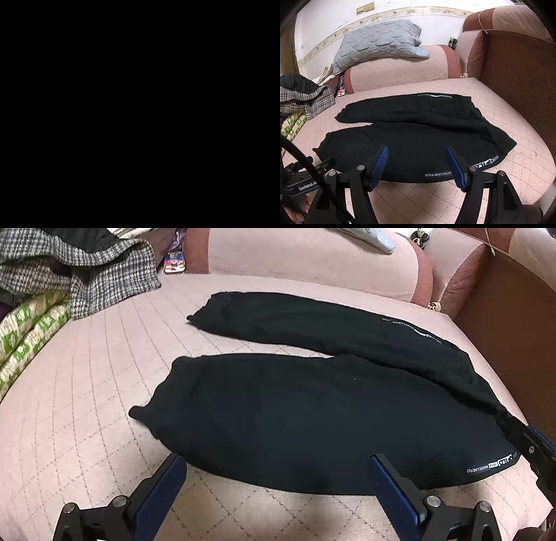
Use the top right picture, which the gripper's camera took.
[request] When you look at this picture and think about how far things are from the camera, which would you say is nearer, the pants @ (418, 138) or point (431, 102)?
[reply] the pants @ (418, 138)
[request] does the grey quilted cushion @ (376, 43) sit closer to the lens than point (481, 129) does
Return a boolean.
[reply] false
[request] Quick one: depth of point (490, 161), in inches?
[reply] about 6.5in
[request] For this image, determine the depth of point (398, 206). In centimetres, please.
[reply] about 13.7cm
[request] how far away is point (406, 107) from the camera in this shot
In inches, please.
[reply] about 13.6in
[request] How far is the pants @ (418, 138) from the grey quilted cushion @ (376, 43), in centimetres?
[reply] about 59.0cm
